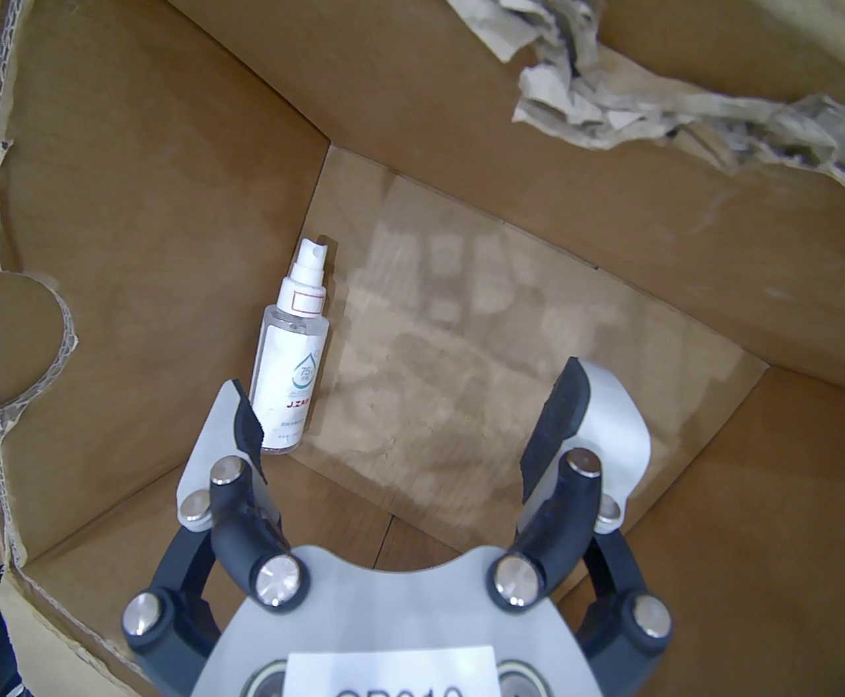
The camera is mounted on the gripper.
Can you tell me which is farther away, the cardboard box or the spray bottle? spray bottle
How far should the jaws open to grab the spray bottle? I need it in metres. 0.040
